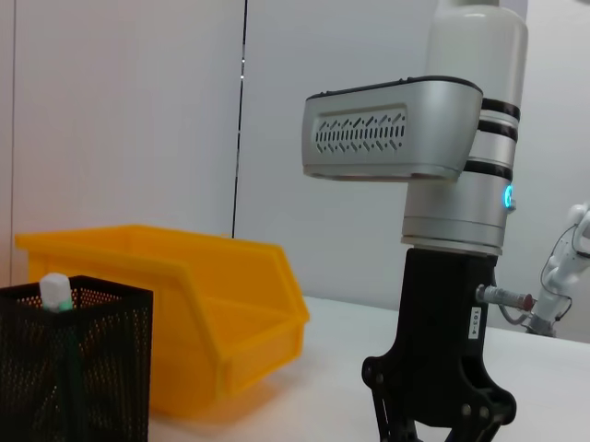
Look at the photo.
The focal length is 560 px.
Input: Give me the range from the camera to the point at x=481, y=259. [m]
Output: 0.27 m
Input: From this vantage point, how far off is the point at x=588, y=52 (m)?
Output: 1.97 m
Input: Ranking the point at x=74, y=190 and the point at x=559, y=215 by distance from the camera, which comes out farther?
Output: the point at x=559, y=215
